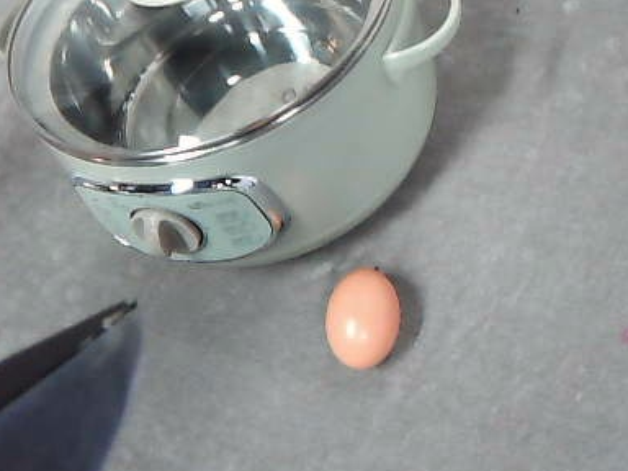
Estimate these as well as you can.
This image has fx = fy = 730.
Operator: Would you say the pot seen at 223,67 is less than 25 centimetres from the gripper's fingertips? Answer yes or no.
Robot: No.
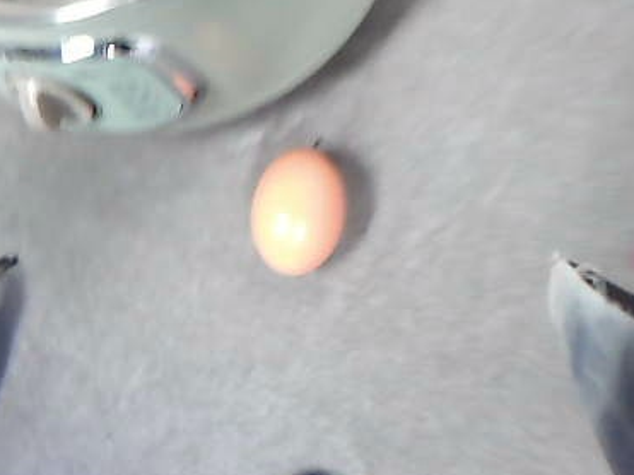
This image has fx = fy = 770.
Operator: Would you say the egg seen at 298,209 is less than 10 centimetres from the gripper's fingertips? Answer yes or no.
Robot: No.
